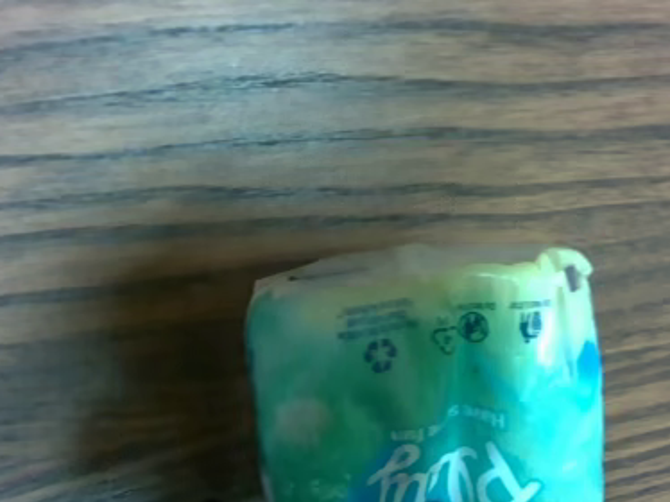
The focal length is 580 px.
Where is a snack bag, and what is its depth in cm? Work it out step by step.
Location: (425, 343)
Opposite edges: (260, 445), (602, 445)
Apparent span = 602 − 260 = 342 px
Actual span ≈ 5.0 cm
Depth = focal length × actual span ÷ apparent span = 580 × 5.0 ÷ 342 = 8.5 cm
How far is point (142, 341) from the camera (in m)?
0.099
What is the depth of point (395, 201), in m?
0.101
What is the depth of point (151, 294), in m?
0.098
